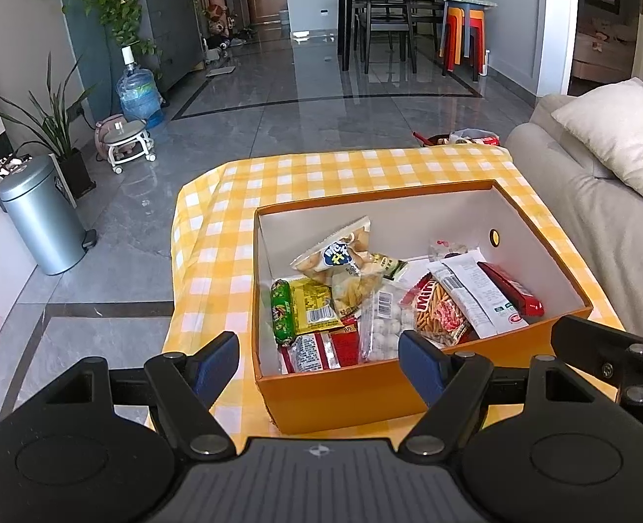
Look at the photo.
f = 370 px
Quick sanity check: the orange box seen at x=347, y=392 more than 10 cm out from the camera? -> Yep.
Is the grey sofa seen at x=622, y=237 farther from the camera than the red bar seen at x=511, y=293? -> Yep.
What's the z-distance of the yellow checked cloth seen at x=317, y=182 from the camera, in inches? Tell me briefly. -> The range from the camera to the yellow checked cloth seen at x=317, y=182 is 25.0 in.
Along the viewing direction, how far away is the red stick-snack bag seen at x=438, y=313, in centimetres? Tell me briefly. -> The red stick-snack bag seen at x=438, y=313 sits 36.6 cm from the camera.
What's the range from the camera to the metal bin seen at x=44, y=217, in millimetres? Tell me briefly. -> The metal bin seen at x=44, y=217 has a depth from the camera of 991 mm.
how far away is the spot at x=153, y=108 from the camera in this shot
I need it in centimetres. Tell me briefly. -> The camera is separated from the spot at x=153, y=108 by 203.5 cm.
